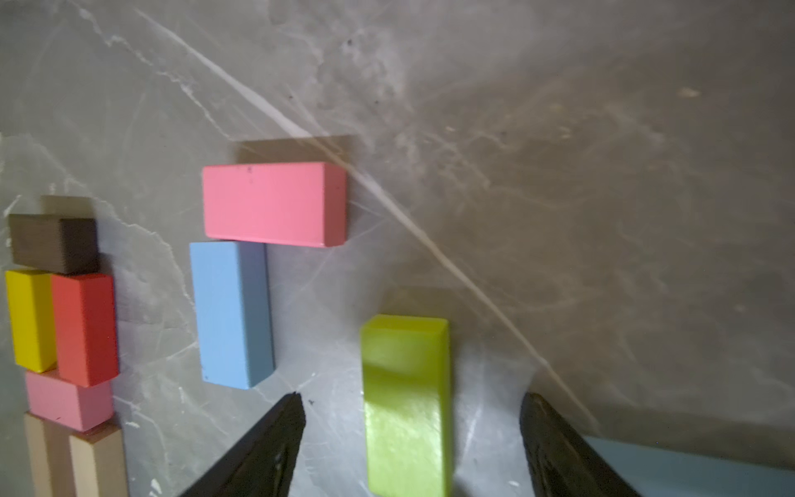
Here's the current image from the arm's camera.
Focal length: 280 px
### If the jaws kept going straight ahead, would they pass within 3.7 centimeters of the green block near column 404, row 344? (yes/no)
Yes

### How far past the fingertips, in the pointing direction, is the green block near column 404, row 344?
0.9 centimeters or so.

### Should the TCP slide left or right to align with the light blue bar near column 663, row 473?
Right.

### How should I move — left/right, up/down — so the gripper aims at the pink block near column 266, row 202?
It needs 5.5 centimeters to the left and 5.5 centimeters up.

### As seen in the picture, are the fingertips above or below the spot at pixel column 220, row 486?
The fingertips appear above the spot at pixel column 220, row 486 in the picture.

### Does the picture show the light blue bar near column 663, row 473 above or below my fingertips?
The light blue bar near column 663, row 473 appears below the fingertips in the picture.

